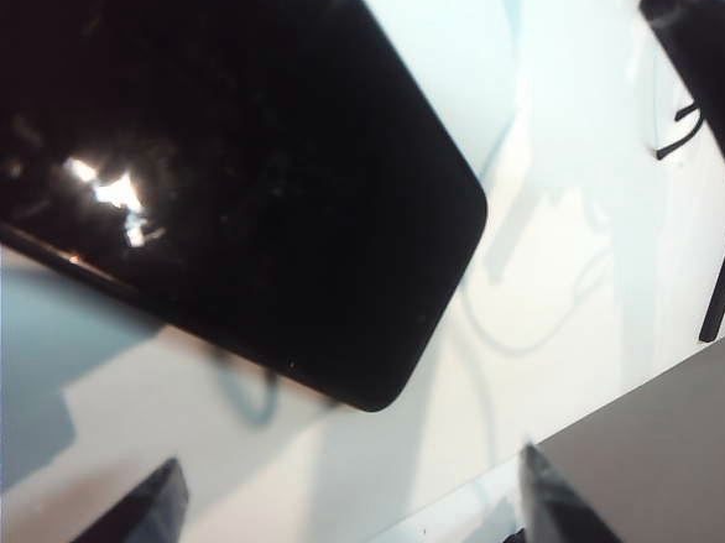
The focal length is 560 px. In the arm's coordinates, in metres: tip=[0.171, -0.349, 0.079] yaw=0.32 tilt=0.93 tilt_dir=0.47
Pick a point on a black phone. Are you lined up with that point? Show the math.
Black phone: pixel (227, 153)
Spot straight below the gripper: (176, 362)
Error right in the image ≈ 0.010 m
Error up in the image ≈ 0.046 m
Image right, in the arm's axes = (cos(yaw), sin(yaw)) = (cos(0.32), sin(0.32)) = (0.949, 0.315)
Image up, in the arm's axes = (-sin(yaw), cos(yaw)) = (-0.315, 0.949)
Move = error right × image right + error up × image up = 0.010 × (0.949, 0.315) + 0.046 × (-0.315, 0.949) = (-0.005, 0.047) m
Target = tip + move = (0.171, -0.349) + (-0.005, 0.047) = (0.166, -0.302) m
Distance to move = √((-0.005)² + 0.047²) = 0.047 m
Lined up (within 0.02 m)? 0.047 ≥ 0.02, so no
